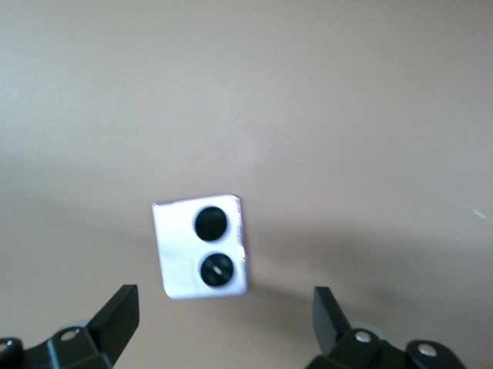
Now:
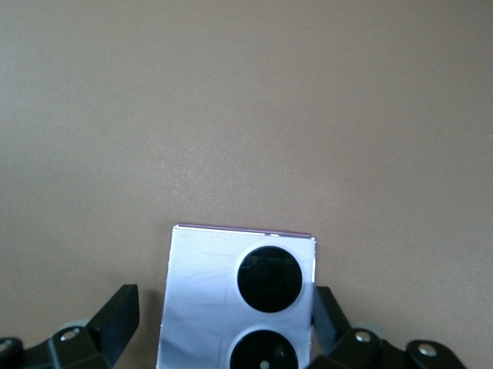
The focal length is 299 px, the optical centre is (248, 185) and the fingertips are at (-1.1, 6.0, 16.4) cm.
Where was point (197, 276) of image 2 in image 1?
[172, 230]
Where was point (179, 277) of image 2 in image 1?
[161, 233]
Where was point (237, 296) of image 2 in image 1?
[194, 237]
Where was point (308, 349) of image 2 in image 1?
[240, 258]
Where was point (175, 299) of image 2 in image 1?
[163, 245]
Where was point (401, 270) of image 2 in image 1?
[298, 202]
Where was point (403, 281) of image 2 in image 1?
[300, 209]
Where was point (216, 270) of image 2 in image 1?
[180, 225]
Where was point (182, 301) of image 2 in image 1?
[167, 246]
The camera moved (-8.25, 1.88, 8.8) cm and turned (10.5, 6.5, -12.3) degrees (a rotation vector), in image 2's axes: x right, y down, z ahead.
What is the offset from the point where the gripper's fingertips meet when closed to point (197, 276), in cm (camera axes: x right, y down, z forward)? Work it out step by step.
In image 1: (172, 230)
Lens distortion: small
With the camera's turn undone = (172, 230) rotated by (-10.5, -6.5, 12.3) degrees = (116, 268)
Shift in x = 116 - 197 = -81 px
Pixels from centre = 116 - 248 = -132 px
Depth = (focal length * move right - pixels from centre * move ahead) / shift = (299 * (-8.25) - (-132) * 8.8) / (-81) = (-2466.75 - (-1161.6)) / (-81) = -1305.15 / (-81) = 16.1 cm
Right of the camera = (x - centre x) * depth / focal length = (197 - 248) * 16.1 / 299 = -2.7 cm
Down from the camera = (y - centre y) * depth / focal length = (276 - 185) * 16.1 / 299 = 4.9 cm
Offset = (right, down, depth) - fingertips = (-2.7, 4.9, 16.1) - (-1.1, 6.0, 16.4) = (-1.6, -1.1, -0.3) cm
Would closing now pinch that exact spot? maybe
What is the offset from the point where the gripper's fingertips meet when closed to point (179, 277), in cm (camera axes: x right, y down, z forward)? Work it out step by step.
In image 1: (161, 233)
Lens distortion: small
With the camera's turn undone = (161, 233) rotated by (-10.5, -6.5, 12.3) degrees = (103, 269)
Shift in x = 103 - 179 = -76 px
Pixels from centre = 103 - 248 = -145 px
Depth = (focal length * move right - pixels from centre * move ahead) / shift = (299 * (-8.25) - (-145) * 8.8) / (-76) = (-2466.75 - (-1276)) / (-76) = -1190.75 / (-76) = 15.7 cm
Right of the camera = (x - centre x) * depth / focal length = (179 - 248) * 15.7 / 299 = -3.6 cm
Down from the camera = (y - centre y) * depth / focal length = (277 - 185) * 15.7 / 299 = 4.8 cm
Offset = (right, down, depth) - fingertips = (-3.6, 4.8, 15.7) - (-1.1, 6.0, 16.4) = (-2.5, -1.2, -0.7) cm
Would closing now pinch that exact spot? maybe
